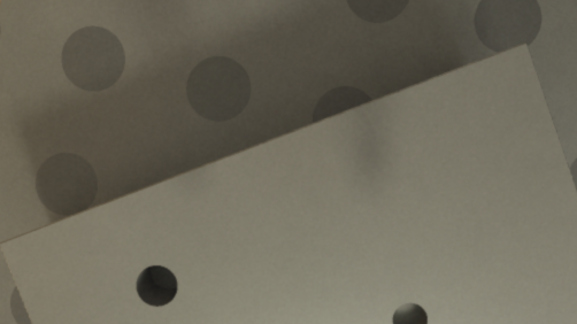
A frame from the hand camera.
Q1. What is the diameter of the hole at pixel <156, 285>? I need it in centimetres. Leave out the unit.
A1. 1.4

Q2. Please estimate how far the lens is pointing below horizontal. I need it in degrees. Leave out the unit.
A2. 87

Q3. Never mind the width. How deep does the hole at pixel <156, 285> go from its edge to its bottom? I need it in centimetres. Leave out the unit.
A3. 2.2

